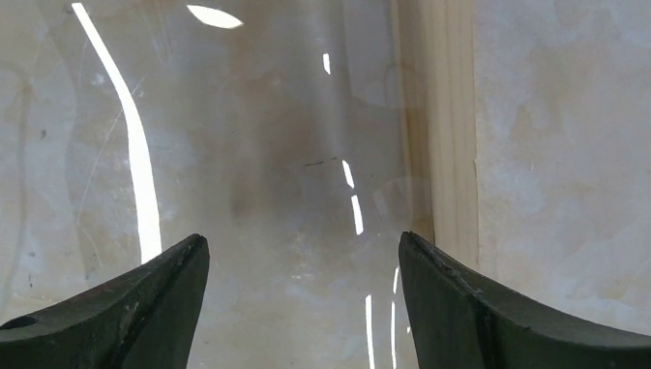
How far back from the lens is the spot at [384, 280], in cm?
17.2cm.
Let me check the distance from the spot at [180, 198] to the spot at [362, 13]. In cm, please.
9.6cm.
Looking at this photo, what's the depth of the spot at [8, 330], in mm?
66mm.
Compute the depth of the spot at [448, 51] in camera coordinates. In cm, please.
14.1cm.
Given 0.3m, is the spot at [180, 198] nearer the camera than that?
Yes.
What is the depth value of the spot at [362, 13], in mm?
138mm.
